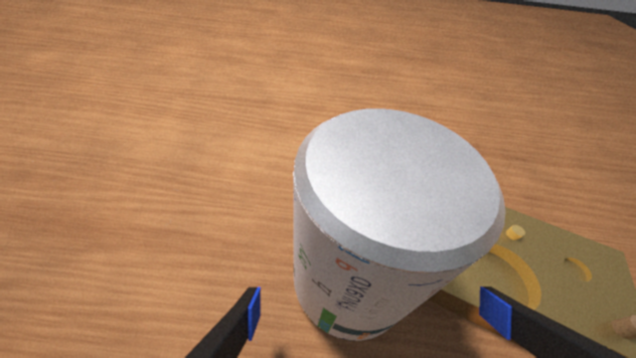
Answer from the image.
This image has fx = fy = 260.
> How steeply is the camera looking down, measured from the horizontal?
49°
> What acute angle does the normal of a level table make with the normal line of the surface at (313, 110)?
0°
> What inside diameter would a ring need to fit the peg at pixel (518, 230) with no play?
0.8 cm
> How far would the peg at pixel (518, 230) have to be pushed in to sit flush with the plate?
0.6 cm
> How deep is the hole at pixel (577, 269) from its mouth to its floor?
0.4 cm
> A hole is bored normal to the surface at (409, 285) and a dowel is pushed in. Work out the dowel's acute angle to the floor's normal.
90°
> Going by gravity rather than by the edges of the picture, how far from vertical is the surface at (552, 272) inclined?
90°
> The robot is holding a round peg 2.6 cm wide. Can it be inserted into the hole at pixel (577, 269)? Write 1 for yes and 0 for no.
0
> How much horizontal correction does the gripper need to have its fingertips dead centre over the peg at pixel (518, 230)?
12.7 cm
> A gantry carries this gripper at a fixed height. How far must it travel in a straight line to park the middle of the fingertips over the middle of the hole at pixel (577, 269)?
15.0 cm
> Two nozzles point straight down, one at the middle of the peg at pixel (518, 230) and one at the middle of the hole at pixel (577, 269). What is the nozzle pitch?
4.0 cm
